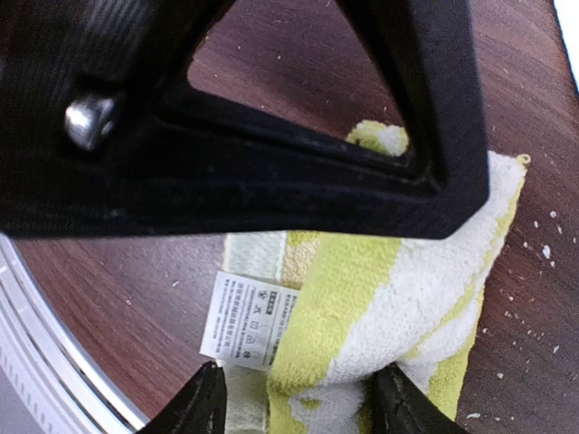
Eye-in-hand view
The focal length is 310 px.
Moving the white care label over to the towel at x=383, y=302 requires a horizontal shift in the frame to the right.
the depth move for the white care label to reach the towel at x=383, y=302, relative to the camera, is closer
